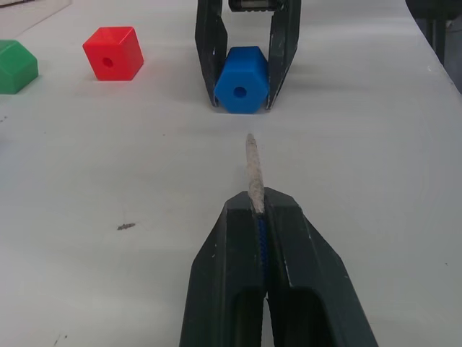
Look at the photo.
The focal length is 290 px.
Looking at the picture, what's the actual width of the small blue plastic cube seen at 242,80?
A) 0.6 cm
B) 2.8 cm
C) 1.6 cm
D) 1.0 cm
B) 2.8 cm
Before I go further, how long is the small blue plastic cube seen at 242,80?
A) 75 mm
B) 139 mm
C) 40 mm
C) 40 mm
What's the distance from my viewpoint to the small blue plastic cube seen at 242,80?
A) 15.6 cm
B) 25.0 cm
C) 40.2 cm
A) 15.6 cm
